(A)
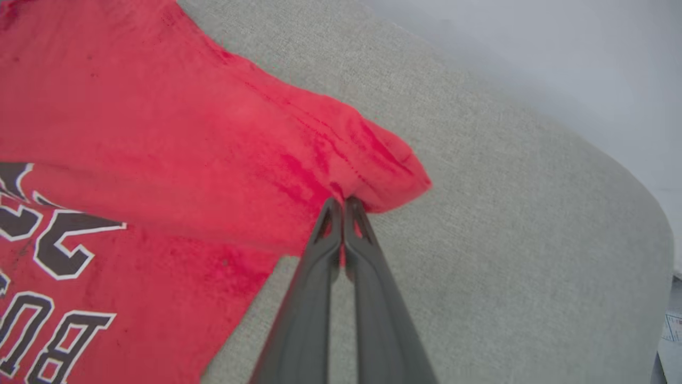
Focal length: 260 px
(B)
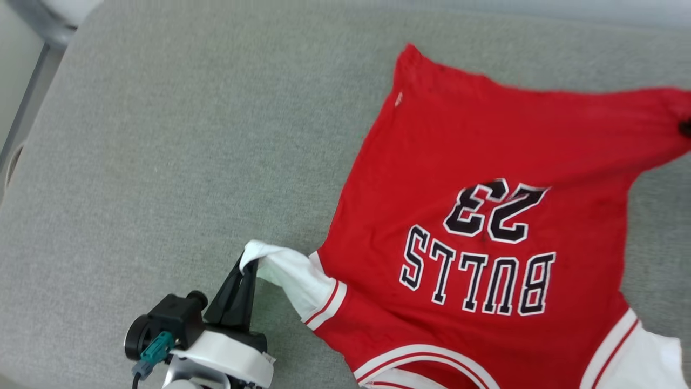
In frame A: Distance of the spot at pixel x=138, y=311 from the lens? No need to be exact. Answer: ~162 mm
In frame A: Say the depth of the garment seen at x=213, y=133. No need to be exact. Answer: ~181 mm
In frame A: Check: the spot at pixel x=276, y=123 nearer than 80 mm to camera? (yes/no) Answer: no
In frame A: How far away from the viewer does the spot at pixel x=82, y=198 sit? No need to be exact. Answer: ~165 mm
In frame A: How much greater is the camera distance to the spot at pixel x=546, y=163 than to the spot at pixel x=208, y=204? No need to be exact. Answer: ~63 mm
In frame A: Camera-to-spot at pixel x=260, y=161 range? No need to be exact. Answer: ~177 mm
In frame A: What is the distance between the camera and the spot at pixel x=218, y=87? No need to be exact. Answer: ~185 mm
